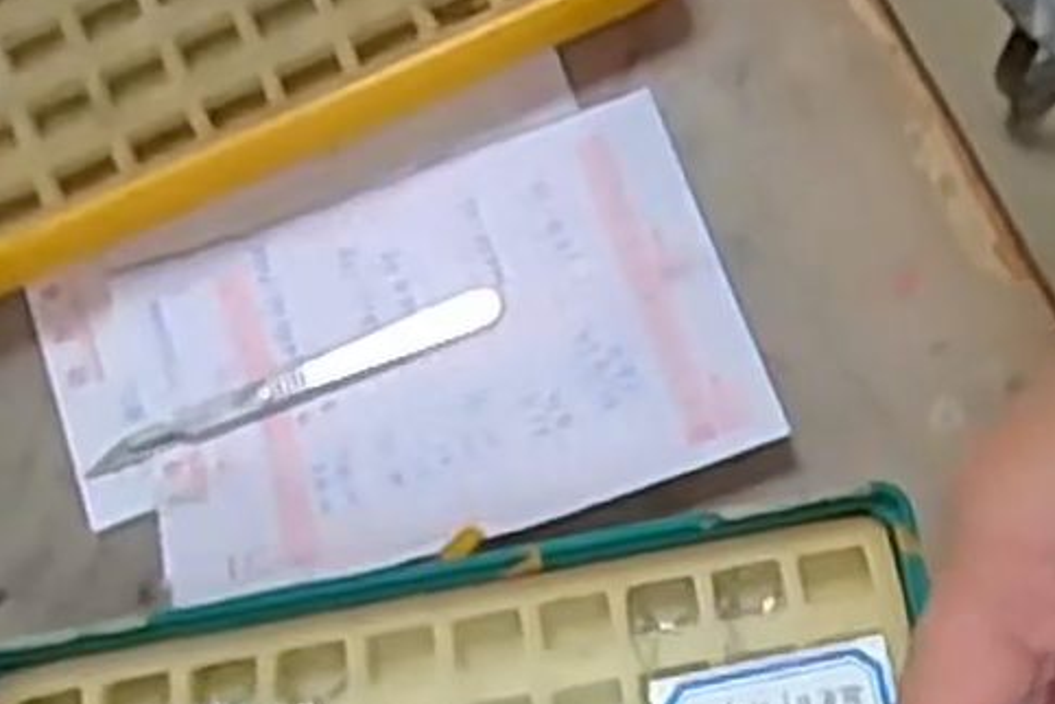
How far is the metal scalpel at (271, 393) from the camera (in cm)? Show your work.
Endpoints: (82, 475), (502, 300)
Physical size ≈ 14.0 cm
Size in pixels = √((502 − 82)² + (475 − 300)²) = 455 px
Focal length ≈ 1710 px
Distance from the camera = focal length × physical size / size in pixels = 1710 × 14.0 / 455 = 52.6 cm
